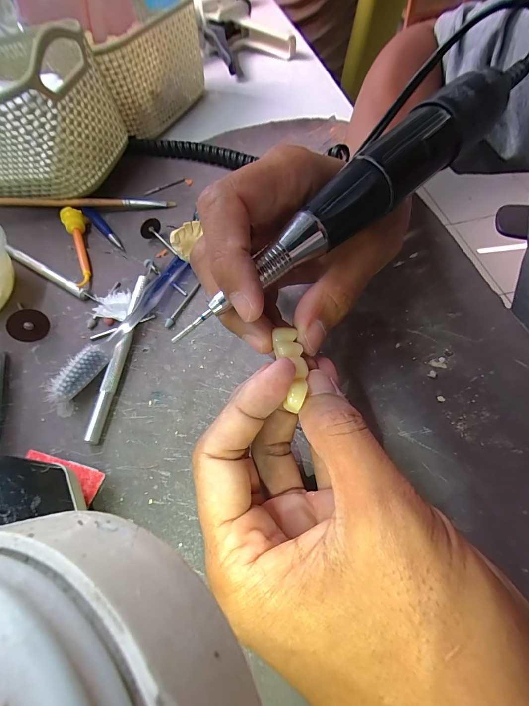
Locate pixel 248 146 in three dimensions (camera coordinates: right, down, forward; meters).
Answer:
(-0.016, -0.206, 0.318)

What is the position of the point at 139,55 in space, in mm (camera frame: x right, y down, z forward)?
(-114, -270, 290)

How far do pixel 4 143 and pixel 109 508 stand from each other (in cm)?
27.1

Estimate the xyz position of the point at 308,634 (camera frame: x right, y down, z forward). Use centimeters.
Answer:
(1.1, 7.1, 8.0)

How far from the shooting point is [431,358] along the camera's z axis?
18.1cm

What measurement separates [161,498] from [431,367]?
0.16m

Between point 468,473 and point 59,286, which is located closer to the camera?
point 468,473

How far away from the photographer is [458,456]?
0.500ft

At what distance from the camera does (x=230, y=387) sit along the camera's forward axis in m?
0.18

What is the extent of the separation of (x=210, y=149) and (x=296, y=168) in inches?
8.65

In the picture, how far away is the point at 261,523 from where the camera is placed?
105 millimetres

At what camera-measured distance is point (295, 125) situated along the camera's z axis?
0.32 m

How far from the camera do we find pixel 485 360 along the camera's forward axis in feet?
0.58

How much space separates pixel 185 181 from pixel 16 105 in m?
0.13

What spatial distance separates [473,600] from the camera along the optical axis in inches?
2.75

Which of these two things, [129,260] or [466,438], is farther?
[129,260]

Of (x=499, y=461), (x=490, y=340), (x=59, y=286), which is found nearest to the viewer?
(x=499, y=461)

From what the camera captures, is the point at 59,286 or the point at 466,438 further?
the point at 59,286

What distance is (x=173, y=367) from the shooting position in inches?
7.69

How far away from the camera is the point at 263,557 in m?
0.09

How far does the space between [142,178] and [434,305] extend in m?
0.28

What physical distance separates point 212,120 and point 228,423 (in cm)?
38.7

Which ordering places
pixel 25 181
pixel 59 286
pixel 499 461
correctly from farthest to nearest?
pixel 25 181 → pixel 59 286 → pixel 499 461
